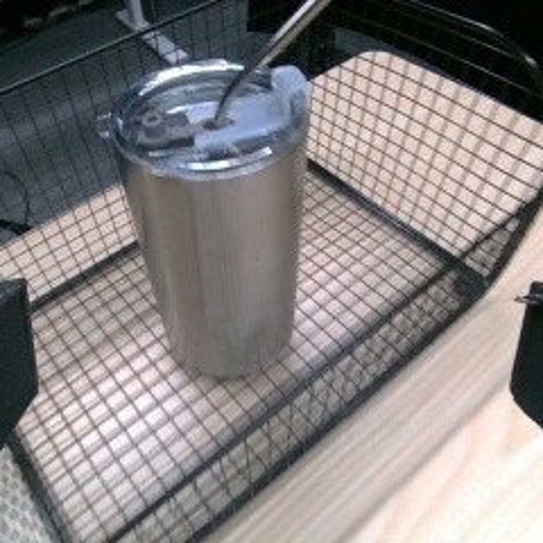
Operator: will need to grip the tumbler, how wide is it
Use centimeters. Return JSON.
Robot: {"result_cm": 7.7}
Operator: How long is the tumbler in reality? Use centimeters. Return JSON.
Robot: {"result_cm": 17.7}
